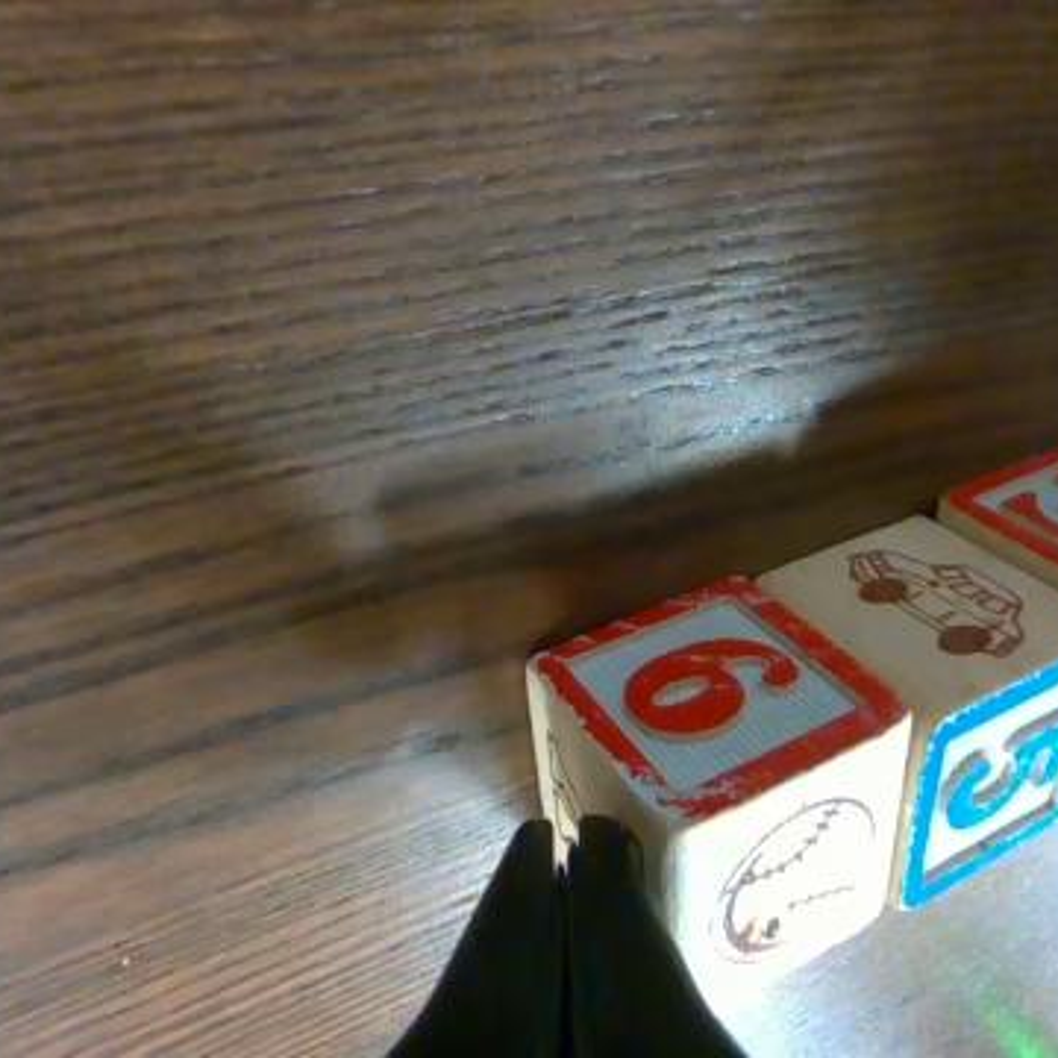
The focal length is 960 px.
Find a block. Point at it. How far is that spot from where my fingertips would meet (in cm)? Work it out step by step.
Where the fingertips would meet: at (566, 869), depth ≈ 9.5 cm
Block: at (994, 656), depth ≈ 10.3 cm
Ahead = object depth − fingertip depth = 10.3 − 9.5 = 0.8 cm
Right of the fingertips ≈ 4.6 cm
Down from the fingertips ≈ -2.0 cm
Total distance = √(ahead² + right² + down²) = √(0.8² + 4.6² + (-2.0)²) = 5.1 cm
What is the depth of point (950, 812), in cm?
10.5
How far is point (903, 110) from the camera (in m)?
0.099
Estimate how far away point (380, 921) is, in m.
0.112
